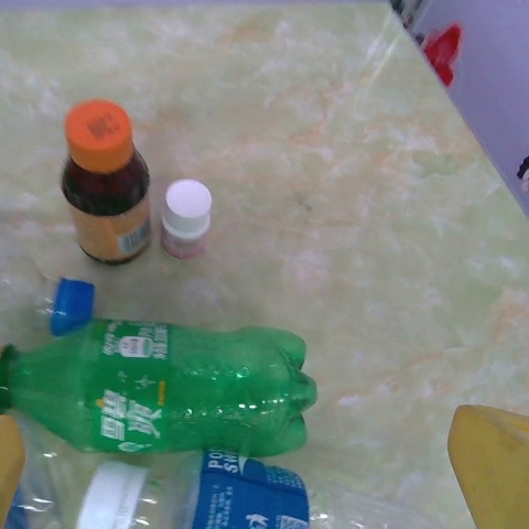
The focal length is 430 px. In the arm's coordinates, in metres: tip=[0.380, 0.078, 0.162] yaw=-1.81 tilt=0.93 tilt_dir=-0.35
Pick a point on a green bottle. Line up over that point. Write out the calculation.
Green bottle: at (117, 386)
Going straight down, the gripper lands at: (200, 462)
Error right in the image ≈ -0.036 m
Error up in the image ≈ 0.028 m
Image right, in the arm's axes = (cos(yaw), sin(yaw)) = (cos(-1.81), sin(-1.81)) = (-0.237, -0.972)
Image up, in the arm's axes = (-sin(yaw), cos(yaw)) = (0.972, -0.237)
Move = error right × image right + error up × image up = -0.036 × (-0.237, -0.972) + 0.028 × (0.972, -0.237) = (0.036, 0.028) m
New position = tip + move = (0.380, 0.078) + (0.036, 0.028) = (0.416, 0.106) m
Distance to move = √(0.036² + 0.028²) = 0.046 m
Lined up before the move (within 0.02 m)? 0.046 ≥ 0.02, so no
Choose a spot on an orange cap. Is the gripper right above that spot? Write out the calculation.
Orange cap: at (97, 126)
Going straight down, the gripper lands at: (200, 462)
Error right in the image ≈ -0.051 m
Error up in the image ≈ 0.130 m
Image right, in the arm's axes = (cos(yaw), sin(yaw)) = (cos(-1.81), sin(-1.81)) = (-0.237, -0.972)
Image up, in the arm's axes = (-sin(yaw), cos(yaw)) = (0.972, -0.237)
Move = error right × image right + error up × image up = -0.051 × (-0.237, -0.972) + 0.130 × (0.972, -0.237) = (0.138, 0.019) m
New position = tip + move = (0.380, 0.078) + (0.138, 0.019) = (0.518, 0.097) m
Distance to move = √(0.138² + 0.019²) = 0.139 m
Lined up (within 0.02 m)? 0.139 ≥ 0.02, so no
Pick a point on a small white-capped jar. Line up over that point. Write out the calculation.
Small white-capped jar: at (187, 197)
Going straight down, the gripper lands at: (200, 462)
Error right in the image ≈ -0.009 m
Error up in the image ≈ 0.133 m
Image right, in the arm's axes = (cos(yaw), sin(yaw)) = (cos(-1.81), sin(-1.81)) = (-0.237, -0.972)
Image up, in the arm's axes = (-sin(yaw), cos(yaw)) = (0.972, -0.237)
Move = error right × image right + error up × image up = -0.009 × (-0.237, -0.972) + 0.133 × (0.972, -0.237) = (0.131, -0.023) m
New position = tip + move = (0.380, 0.078) + (0.131, -0.023) = (0.511, 0.055) m
Distance to move = √(0.131² + (-0.023)²) = 0.133 m
Lined up before the move (within 0.02 m)? 0.133 ≥ 0.02, so no
